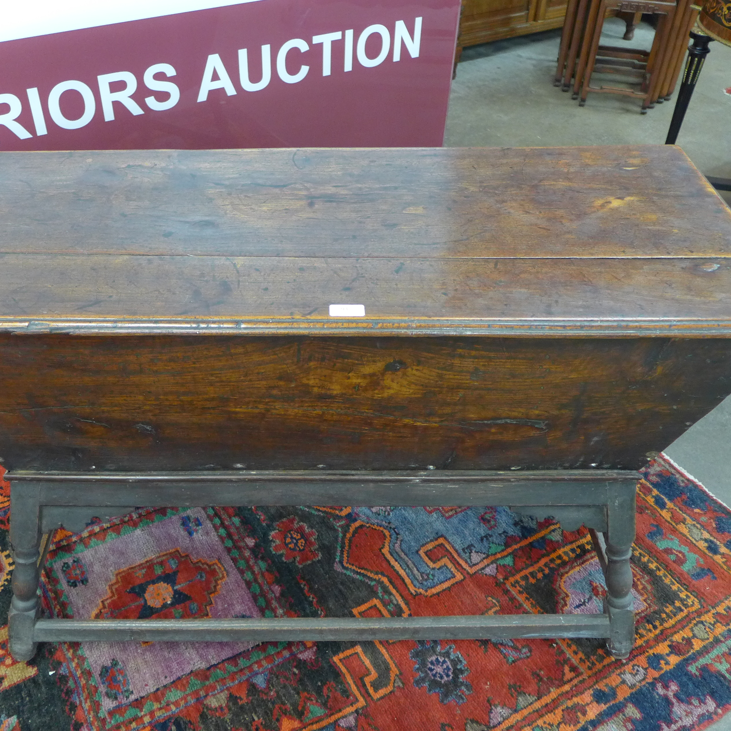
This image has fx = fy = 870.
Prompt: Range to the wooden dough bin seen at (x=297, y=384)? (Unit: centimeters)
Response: 108.1 centimeters from the camera.

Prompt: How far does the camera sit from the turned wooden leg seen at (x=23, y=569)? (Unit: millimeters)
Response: Estimated at 1281 millimeters.

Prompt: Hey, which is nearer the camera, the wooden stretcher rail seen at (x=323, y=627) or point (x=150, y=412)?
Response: Looks like point (x=150, y=412).

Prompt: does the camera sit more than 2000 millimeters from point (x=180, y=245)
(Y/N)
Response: N

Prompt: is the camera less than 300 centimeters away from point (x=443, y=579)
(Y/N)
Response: Y

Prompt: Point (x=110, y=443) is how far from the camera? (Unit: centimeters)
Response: Somewhere near 117.3 centimeters.

